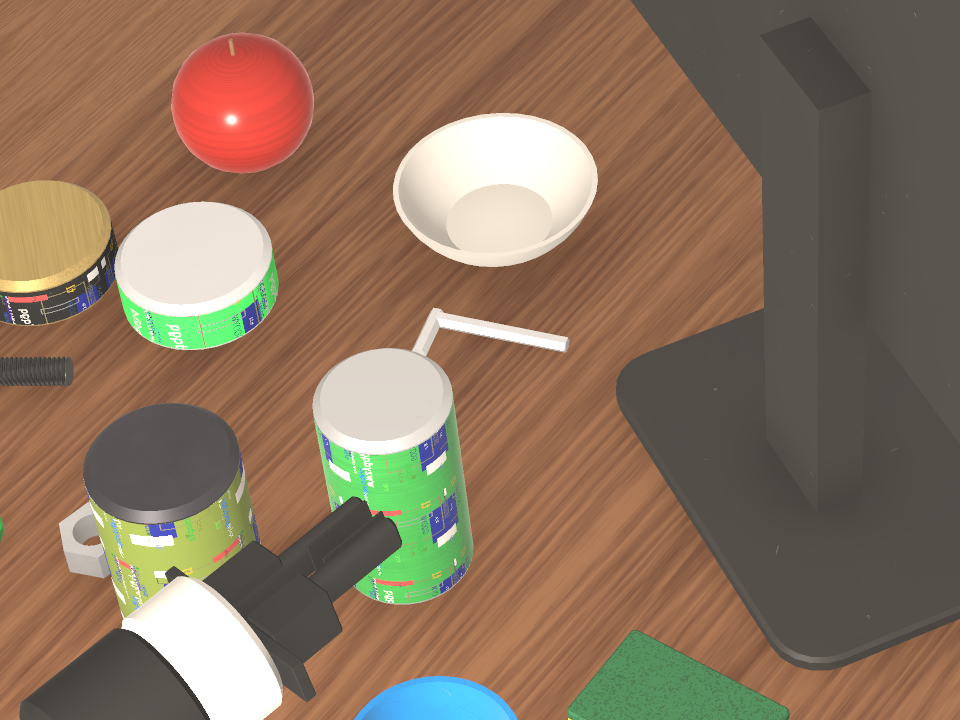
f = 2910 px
When you look at this picture and think about how far things are from the camera, which would you say is nearer, the can seen at column 167, row 497 or the bowl seen at column 495, row 188? The can
What's the depth to the hex key seen at column 486, row 331? 1.54 metres
distance from camera to the spot at column 843, row 444? 1.40 metres
please estimate depth for the spot at column 769, row 217 1.34 metres
